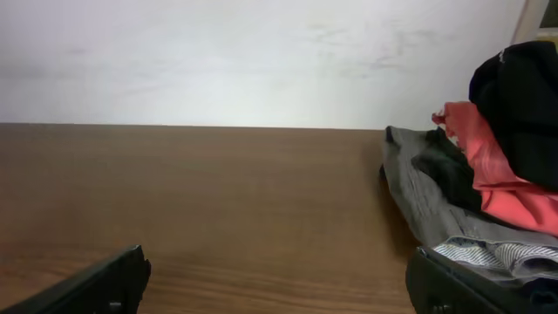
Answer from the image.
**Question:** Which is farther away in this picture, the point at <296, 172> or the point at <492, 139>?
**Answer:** point at <296, 172>

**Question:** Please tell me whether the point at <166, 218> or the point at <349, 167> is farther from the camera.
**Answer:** point at <349, 167>

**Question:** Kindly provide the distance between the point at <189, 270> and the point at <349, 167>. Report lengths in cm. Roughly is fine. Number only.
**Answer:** 30

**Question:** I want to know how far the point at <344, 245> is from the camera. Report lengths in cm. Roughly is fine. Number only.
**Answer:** 33

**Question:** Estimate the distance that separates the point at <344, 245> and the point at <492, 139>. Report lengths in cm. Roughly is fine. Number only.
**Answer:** 19

